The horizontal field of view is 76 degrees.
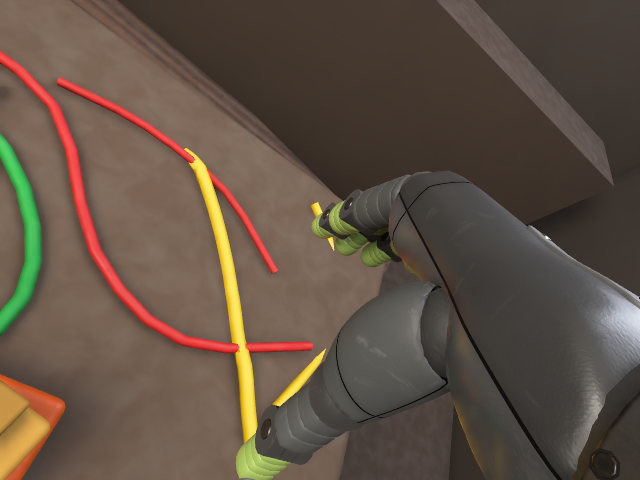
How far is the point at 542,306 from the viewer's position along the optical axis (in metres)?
0.075

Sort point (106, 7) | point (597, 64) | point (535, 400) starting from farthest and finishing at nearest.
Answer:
point (597, 64), point (106, 7), point (535, 400)

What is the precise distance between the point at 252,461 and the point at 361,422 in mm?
55

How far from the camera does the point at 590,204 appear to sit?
187.4 centimetres

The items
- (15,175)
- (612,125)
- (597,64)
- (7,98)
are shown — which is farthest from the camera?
(612,125)

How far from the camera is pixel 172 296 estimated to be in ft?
1.789

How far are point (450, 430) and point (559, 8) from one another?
171.6cm

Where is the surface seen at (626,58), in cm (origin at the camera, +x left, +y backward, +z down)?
(-111.0, -147.0, -65.7)

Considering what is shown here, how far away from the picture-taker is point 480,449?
0.079 m

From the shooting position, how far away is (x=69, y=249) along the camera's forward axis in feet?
1.627

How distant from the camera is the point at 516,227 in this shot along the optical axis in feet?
0.337

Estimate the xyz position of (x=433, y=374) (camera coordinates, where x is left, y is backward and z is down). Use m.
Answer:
(-0.027, -0.095, 0.032)

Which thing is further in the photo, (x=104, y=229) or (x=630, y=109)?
(x=630, y=109)

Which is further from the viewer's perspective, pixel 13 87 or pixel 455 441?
pixel 455 441

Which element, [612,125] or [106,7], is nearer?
[106,7]

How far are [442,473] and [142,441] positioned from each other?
1599mm

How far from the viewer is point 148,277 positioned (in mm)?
537

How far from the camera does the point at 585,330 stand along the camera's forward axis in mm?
69

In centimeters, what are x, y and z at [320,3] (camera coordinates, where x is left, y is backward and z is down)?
(-0.2, -129.9, -75.7)

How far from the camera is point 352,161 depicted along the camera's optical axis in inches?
69.58

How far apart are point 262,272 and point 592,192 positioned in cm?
148.6

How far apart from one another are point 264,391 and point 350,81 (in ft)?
4.004

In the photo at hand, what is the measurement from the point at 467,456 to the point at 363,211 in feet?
6.109
